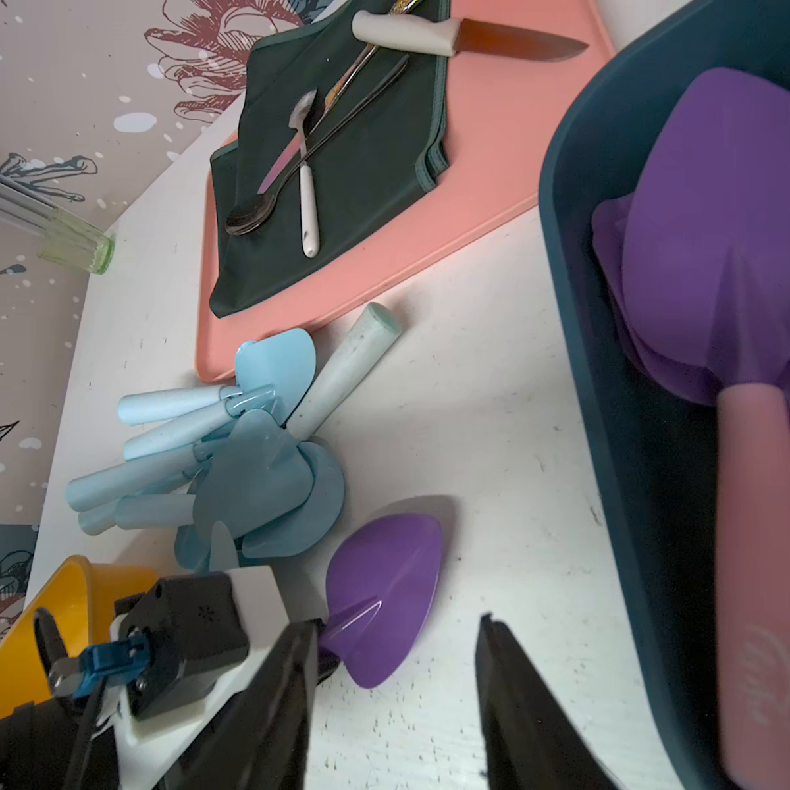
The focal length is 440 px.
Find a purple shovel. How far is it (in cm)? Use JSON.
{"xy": [385, 566], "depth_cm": 24.0}
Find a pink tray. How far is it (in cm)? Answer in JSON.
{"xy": [508, 97], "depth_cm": 27.2}
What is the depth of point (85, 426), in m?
0.590
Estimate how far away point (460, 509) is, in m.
0.234
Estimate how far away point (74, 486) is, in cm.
34.0
